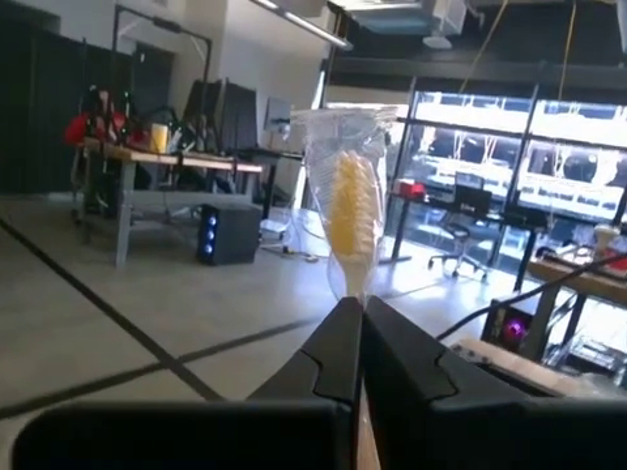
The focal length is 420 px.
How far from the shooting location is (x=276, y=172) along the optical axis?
4516 millimetres

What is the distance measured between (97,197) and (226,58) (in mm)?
2158

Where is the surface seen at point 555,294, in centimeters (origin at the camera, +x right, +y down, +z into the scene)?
(91.7, 22.5, 156.5)

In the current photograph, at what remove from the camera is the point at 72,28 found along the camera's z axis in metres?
4.12

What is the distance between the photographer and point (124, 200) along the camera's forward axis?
3124 mm

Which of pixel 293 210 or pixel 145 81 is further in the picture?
pixel 293 210

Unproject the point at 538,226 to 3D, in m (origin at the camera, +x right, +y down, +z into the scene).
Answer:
(1.928, -0.072, 3.551)

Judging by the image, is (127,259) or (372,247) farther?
(127,259)

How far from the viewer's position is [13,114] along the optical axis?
4.05 metres

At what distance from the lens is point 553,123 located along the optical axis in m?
3.84

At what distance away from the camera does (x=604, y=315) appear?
8.752 feet

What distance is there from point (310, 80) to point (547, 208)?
10.418 feet

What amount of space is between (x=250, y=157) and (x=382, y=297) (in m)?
1.82

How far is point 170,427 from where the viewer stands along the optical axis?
0.115ft

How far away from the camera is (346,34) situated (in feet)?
16.82

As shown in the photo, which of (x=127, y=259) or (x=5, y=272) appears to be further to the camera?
(x=127, y=259)

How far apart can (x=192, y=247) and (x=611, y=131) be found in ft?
12.52

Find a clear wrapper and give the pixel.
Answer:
[348, 196]
